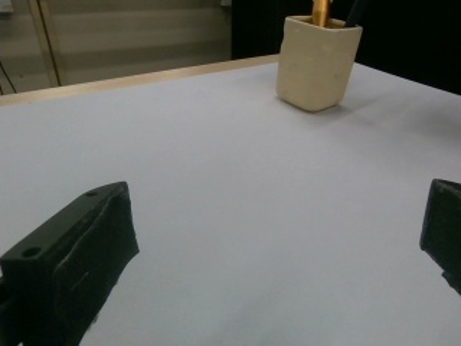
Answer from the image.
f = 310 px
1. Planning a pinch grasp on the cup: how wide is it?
0.100 metres
